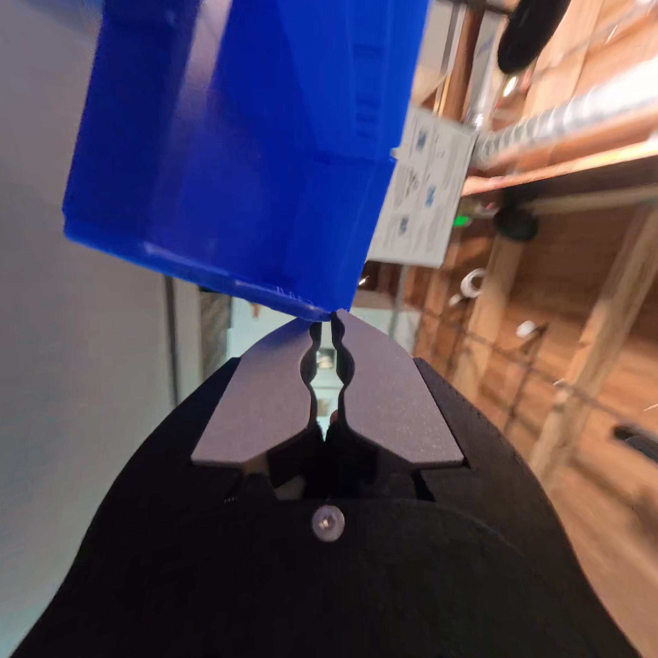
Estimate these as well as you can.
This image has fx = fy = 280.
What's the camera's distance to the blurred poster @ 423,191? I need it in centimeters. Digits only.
59.3

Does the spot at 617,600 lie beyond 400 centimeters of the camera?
No.

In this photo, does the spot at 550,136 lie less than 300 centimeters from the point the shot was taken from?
Yes.

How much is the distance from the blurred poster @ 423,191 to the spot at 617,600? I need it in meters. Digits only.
3.299

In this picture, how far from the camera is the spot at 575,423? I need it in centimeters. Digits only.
233.3

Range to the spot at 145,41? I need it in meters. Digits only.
0.077

